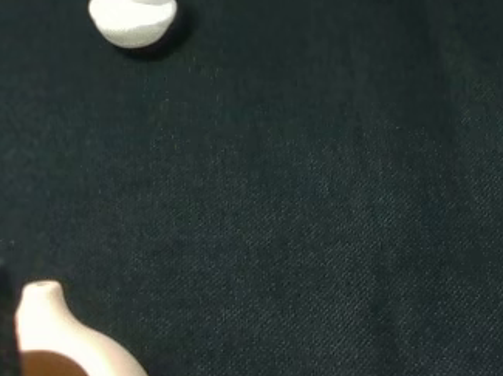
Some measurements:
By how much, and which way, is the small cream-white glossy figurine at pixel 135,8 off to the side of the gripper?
0.106 meters to the left

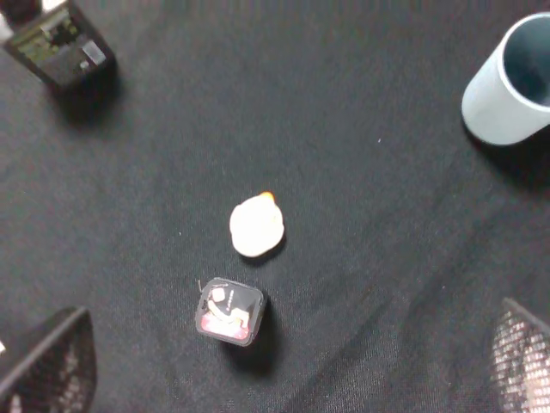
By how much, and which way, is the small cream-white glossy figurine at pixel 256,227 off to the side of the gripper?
0.010 meters to the left

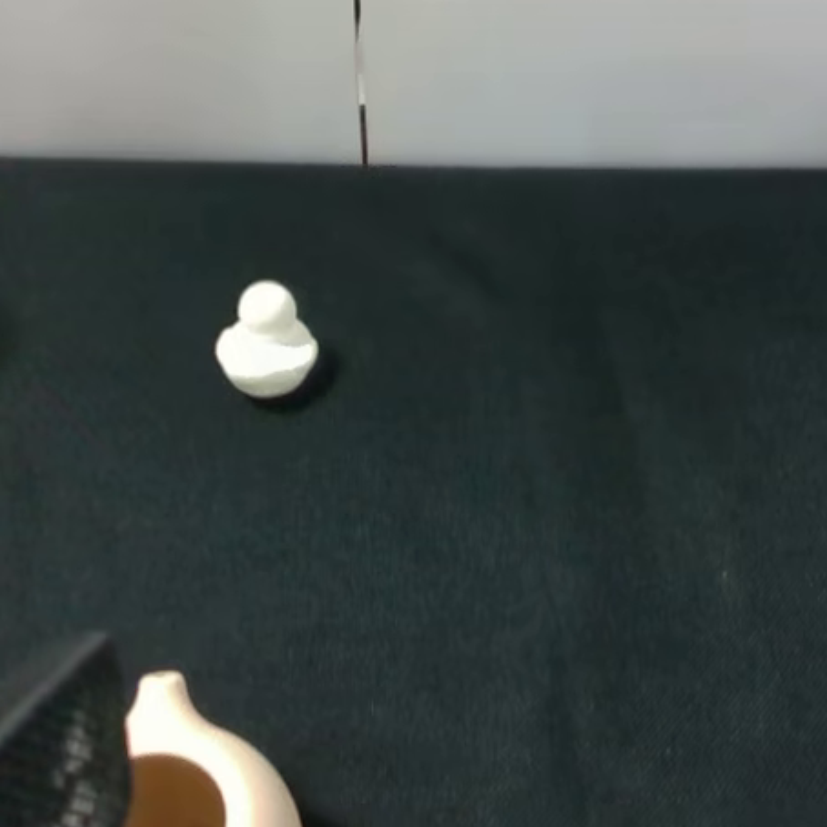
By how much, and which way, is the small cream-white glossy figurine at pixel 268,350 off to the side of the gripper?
0.105 meters to the left

